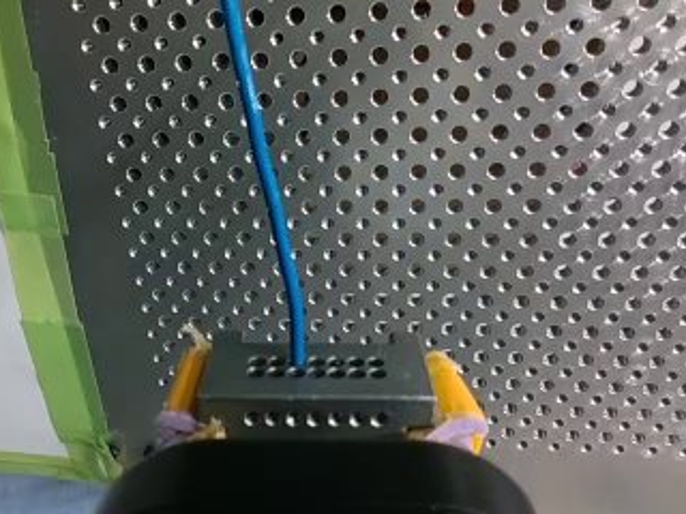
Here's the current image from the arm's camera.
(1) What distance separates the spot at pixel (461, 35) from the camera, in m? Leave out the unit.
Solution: 0.310
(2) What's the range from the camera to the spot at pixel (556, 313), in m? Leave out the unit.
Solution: 0.377
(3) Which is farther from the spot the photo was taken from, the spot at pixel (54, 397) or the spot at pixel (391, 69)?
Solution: spot at pixel (54, 397)
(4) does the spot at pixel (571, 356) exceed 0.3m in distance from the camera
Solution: yes
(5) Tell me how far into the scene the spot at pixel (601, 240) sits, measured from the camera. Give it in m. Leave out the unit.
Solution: 0.356
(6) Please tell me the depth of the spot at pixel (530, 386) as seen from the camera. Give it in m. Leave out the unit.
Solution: 0.403
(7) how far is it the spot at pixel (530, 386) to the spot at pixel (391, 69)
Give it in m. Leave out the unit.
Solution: 0.212
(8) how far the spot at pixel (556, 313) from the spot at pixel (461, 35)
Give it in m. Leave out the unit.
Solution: 0.166
